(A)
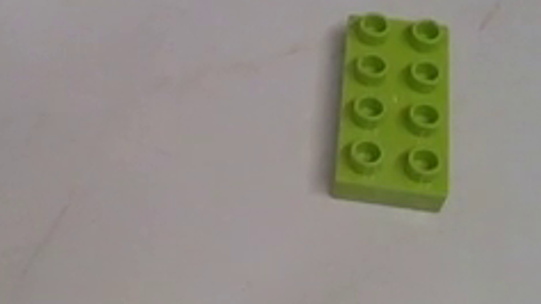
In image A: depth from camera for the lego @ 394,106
That's 26.5 cm.

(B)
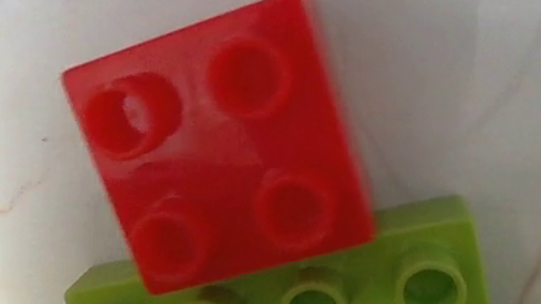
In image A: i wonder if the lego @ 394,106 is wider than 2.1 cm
yes

